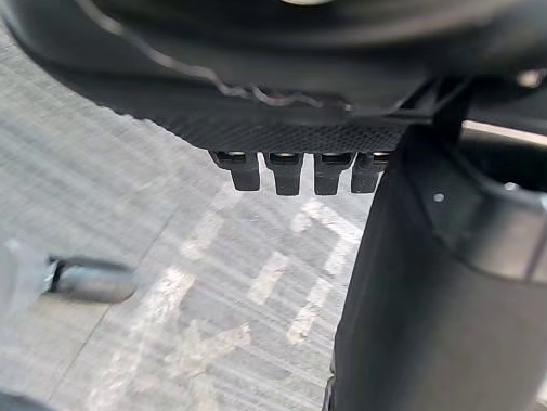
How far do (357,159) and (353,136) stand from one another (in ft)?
0.155

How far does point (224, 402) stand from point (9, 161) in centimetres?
54.6

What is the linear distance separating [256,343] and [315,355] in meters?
0.138

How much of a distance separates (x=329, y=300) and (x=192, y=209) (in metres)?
0.350

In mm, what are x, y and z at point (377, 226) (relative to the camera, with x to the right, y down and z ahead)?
(20, 4, 60)

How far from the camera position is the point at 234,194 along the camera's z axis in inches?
26.15

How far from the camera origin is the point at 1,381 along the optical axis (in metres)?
0.507

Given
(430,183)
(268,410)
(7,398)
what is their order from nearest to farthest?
1. (430,183)
2. (7,398)
3. (268,410)

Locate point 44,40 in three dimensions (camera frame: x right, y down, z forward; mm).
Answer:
(-32, -23, 50)

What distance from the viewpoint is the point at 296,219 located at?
0.701 metres

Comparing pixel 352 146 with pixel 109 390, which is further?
pixel 109 390

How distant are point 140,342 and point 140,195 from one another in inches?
10.06

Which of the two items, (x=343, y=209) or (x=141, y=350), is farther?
(x=343, y=209)

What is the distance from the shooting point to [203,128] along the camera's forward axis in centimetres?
8.0

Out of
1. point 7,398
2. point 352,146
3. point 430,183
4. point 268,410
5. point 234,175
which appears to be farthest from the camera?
point 268,410

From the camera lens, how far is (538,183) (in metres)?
0.044

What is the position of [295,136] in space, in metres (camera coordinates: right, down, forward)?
(0.006, -0.018, 0.086)

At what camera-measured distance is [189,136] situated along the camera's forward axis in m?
0.086

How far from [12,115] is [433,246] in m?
0.701

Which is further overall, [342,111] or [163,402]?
[163,402]

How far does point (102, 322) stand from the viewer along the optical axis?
1.837ft

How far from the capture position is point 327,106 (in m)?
0.055

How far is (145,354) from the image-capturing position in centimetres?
57.2
